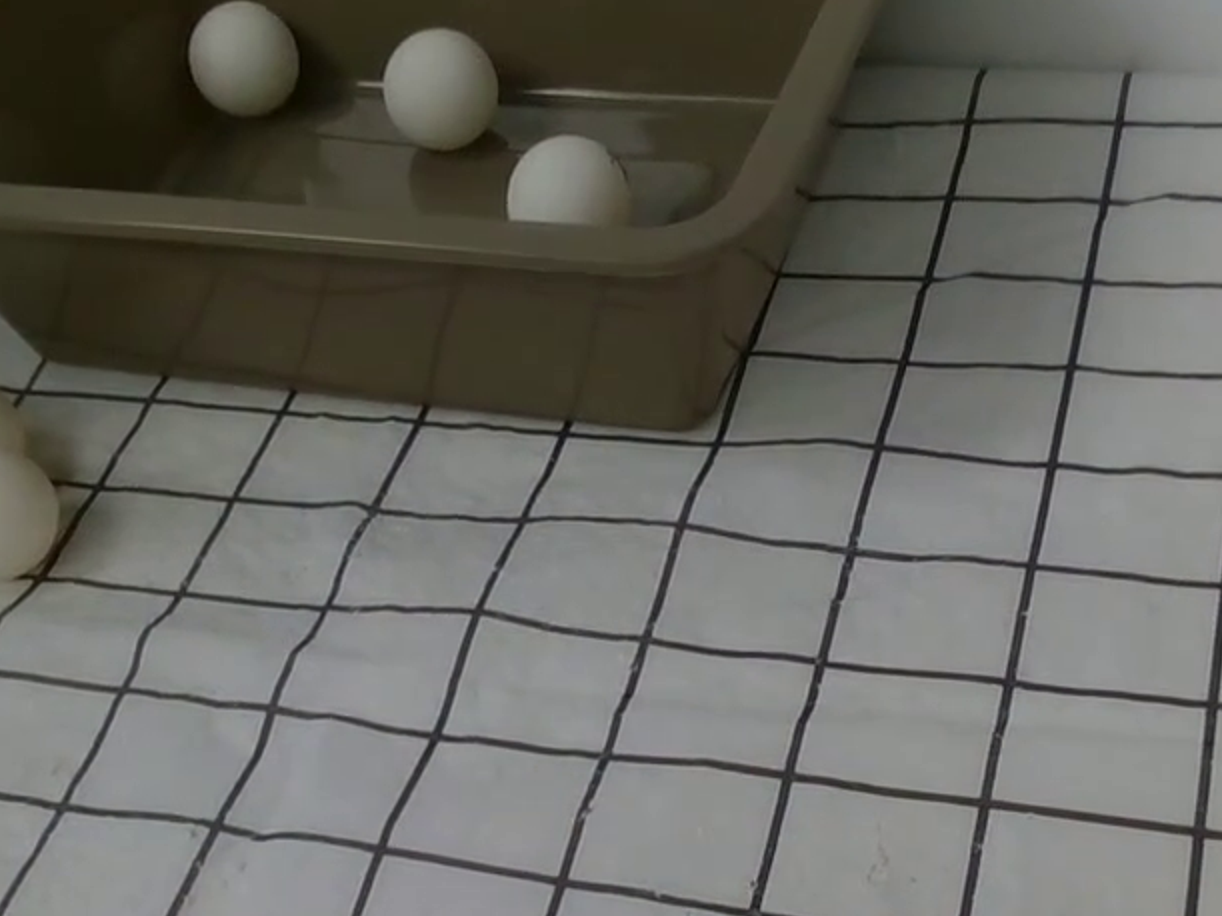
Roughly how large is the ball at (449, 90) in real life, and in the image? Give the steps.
Real span ≈ 4.0 cm
Endpoints: (383, 90), (497, 90)
Span in the image = 497 - 383 = 114 px
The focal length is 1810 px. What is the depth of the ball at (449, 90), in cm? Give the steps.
Distance = focal length * real span / span in the image = 1810 * 4.0 / 114 = 63.5 cm
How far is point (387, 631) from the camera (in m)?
0.51
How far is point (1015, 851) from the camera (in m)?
0.43
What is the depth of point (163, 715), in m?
0.50
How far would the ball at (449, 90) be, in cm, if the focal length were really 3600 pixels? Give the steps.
Distance = focal length * real span / span in the image = 3600 * 4.0 / 114 = 126.3 cm
